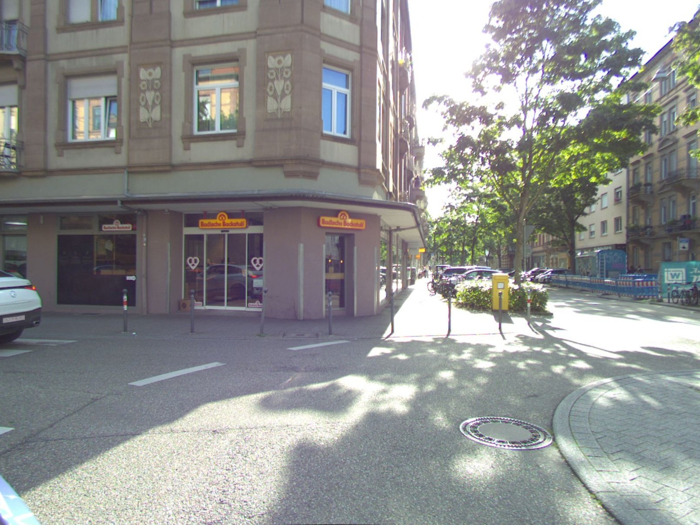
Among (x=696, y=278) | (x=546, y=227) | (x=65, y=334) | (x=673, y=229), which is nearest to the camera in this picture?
(x=65, y=334)

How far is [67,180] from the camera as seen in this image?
42.9ft

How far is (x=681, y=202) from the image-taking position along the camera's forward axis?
3345 cm

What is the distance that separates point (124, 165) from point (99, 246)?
2.51 meters

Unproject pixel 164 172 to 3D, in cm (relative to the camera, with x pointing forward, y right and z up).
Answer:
(1242, -536, 254)

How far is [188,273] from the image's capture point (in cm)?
1292

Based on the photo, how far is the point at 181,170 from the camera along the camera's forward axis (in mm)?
12363

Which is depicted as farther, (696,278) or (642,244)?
(642,244)

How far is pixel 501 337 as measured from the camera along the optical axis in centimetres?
977

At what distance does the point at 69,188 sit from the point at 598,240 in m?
51.8

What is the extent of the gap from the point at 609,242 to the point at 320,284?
4502 cm

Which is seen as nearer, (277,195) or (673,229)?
(277,195)

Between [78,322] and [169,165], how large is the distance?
4.76 metres

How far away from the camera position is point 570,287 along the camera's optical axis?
36.3 meters

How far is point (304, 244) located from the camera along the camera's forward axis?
38.0 ft

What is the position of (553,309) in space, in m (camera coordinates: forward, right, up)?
(18.05, 8.25, -1.84)

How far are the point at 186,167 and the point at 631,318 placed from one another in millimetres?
14485

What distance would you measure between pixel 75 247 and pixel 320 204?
25.4ft

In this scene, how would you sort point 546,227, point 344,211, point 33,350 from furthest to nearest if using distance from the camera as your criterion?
point 546,227 > point 344,211 > point 33,350

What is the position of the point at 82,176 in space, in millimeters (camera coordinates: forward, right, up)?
(12979, -8153, 2544)

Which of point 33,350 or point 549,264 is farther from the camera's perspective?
point 549,264

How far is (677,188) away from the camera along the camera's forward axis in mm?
33069

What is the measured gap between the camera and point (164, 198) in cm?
1096
